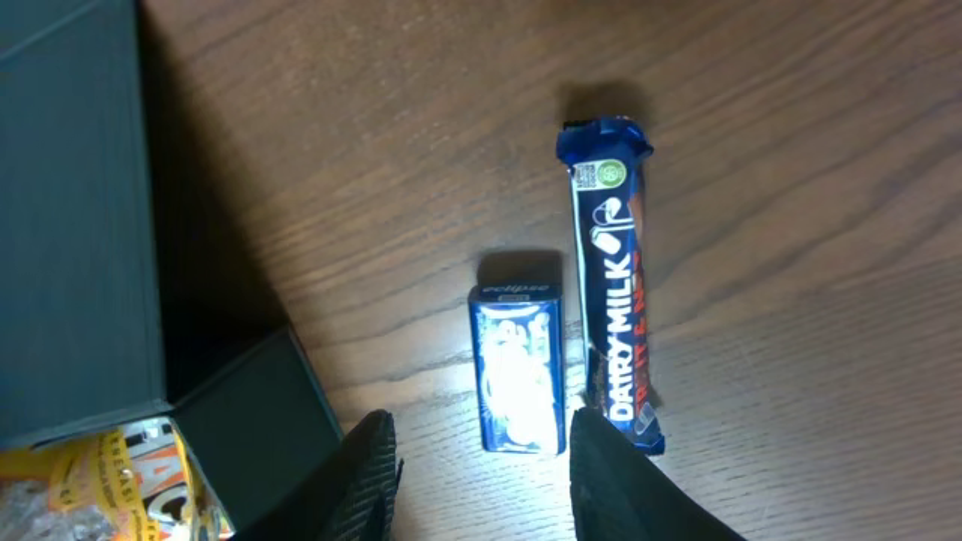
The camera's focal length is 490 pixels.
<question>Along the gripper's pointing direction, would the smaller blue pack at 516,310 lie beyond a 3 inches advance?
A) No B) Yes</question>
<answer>B</answer>
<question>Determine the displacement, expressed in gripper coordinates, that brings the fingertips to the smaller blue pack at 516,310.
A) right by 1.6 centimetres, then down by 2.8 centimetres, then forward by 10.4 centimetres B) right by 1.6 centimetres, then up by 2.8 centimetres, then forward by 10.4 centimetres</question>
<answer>A</answer>
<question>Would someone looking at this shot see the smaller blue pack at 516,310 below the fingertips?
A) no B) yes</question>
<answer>A</answer>
